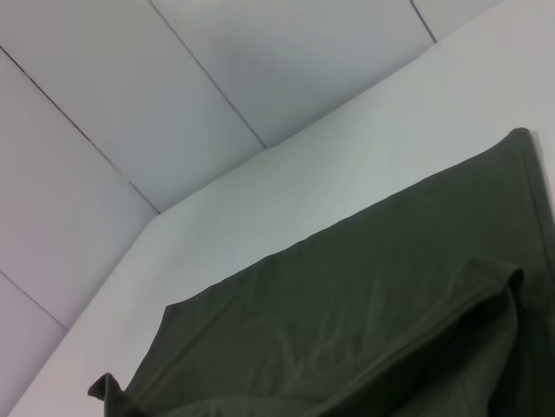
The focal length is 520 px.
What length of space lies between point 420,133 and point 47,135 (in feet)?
2.819

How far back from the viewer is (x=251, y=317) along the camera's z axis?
1.910 feet

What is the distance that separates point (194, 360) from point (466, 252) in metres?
0.328

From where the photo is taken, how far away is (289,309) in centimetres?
54.2

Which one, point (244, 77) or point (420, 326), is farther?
point (244, 77)

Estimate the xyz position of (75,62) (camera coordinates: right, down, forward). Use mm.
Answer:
(-437, -311, 1119)

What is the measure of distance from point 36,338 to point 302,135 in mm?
639

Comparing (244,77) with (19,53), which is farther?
(19,53)

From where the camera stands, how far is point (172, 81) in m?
1.072

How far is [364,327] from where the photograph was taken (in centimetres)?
43.6

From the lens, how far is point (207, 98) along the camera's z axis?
1.071 m

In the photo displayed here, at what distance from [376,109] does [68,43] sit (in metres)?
0.671

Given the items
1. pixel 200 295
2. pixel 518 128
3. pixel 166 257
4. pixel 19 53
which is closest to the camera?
pixel 518 128

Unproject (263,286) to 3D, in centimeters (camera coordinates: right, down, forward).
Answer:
(-2.3, 9.0, 62.4)

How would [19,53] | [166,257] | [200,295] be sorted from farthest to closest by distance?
[19,53] → [166,257] → [200,295]

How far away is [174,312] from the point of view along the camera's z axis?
74.5 cm

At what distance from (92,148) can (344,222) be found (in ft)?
2.741

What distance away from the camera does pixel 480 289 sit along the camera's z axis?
37.5cm

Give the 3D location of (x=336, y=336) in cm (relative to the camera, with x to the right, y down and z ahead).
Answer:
(4.6, 10.8, 45.2)

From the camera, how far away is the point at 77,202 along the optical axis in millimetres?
1175

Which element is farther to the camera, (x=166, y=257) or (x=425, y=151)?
(x=166, y=257)

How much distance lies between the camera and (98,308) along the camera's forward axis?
1028 mm

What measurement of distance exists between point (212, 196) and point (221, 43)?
1.002ft
